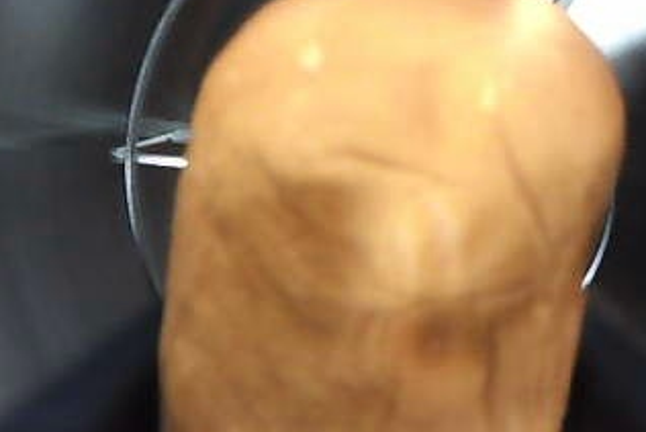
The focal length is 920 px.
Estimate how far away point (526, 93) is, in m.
0.086
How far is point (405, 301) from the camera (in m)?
0.081
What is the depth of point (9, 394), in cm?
13.5
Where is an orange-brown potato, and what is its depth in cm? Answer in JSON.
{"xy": [397, 185], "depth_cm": 8.3}
